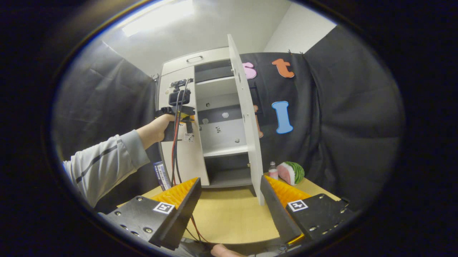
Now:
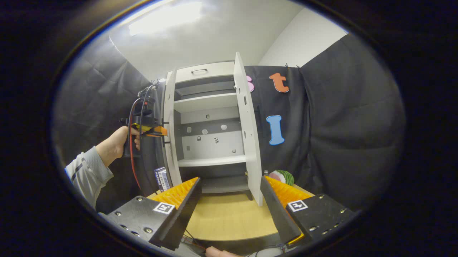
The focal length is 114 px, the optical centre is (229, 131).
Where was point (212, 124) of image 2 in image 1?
[213, 112]
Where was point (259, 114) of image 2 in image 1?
[262, 100]
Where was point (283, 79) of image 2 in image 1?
[287, 64]
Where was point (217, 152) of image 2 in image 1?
[219, 143]
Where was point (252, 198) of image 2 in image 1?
[255, 195]
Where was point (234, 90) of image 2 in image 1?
[232, 75]
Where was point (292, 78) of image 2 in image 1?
[296, 64]
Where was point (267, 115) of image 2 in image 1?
[272, 101]
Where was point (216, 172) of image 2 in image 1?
[219, 164]
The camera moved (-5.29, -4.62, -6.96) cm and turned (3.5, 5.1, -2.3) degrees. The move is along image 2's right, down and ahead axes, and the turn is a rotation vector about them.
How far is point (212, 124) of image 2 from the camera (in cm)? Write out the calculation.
In image 1: (213, 112)
Lens distortion: small
Without the rotation = (213, 112) rotated by (-3.5, -5.1, 2.3) degrees = (203, 118)
Parallax in x = 203 - 212 = -9 px, too small to triangulate
Depth by eye: about 88.4 cm
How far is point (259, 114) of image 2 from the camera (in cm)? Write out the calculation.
In image 1: (262, 100)
Lens distortion: too large to triangulate
Depth by eye: about 99.0 cm
